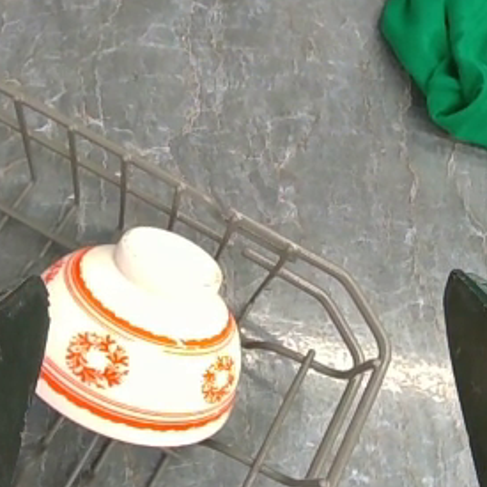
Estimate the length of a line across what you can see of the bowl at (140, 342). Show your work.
Actual size ≈ 9.4 cm
Edges: (134, 443), (148, 228)
Size in the image = √((148 − 134)² + (443 − 228)²) = 215 px
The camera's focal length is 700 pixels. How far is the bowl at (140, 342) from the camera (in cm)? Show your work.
Depth = focal length × actual size / size in the image = 700 × 9.4 / 215 = 30.6 cm
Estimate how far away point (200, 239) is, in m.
0.414
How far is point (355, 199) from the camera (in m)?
0.442
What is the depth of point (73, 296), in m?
0.292
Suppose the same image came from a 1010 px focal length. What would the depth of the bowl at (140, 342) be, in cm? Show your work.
Depth = focal length × actual size / size in the image = 1010 × 9.4 / 215 = 44.2 cm
